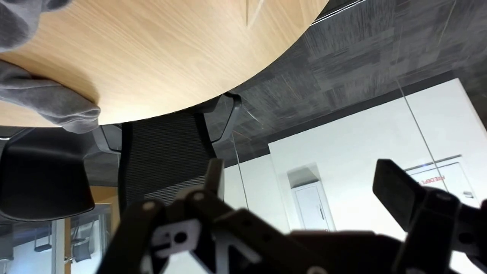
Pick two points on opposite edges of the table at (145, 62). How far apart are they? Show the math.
Real span ≈ 50.7 cm
Edge pixels: (10, 62), (272, 62)
Span in the image = 272 - 10 = 262 px
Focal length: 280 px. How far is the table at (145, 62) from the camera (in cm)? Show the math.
Depth = focal length * real span / span in the image = 280 * 50.7 / 262 = 54.2 cm
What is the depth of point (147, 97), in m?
0.688
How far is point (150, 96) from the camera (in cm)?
69.1
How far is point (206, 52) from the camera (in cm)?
57.9
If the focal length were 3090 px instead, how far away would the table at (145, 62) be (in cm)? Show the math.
Depth = focal length * real span / span in the image = 3090 * 50.7 / 262 = 598.0 cm
